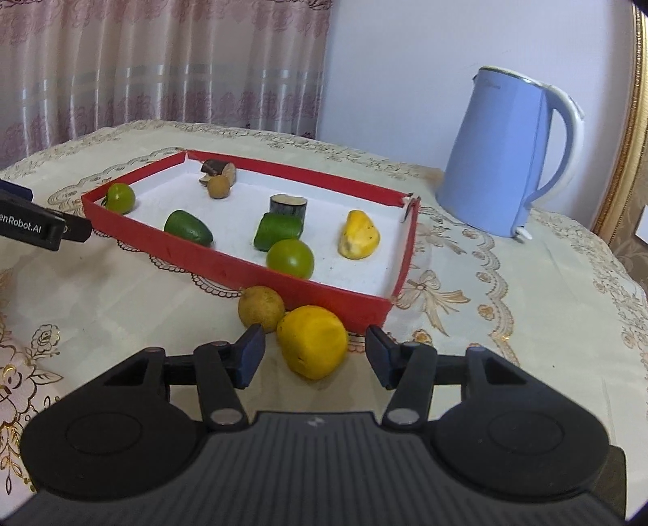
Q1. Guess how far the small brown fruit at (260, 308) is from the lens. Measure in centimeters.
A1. 17.6cm from the camera.

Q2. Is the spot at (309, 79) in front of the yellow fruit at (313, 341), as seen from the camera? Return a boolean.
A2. false

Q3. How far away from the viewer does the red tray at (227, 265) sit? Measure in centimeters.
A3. Estimated at 19.9cm.

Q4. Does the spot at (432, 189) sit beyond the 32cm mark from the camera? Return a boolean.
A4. true

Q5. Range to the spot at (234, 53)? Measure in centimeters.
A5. 93.4cm, roughly.

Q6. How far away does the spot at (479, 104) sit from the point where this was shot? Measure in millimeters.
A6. Somewhere near 333mm.

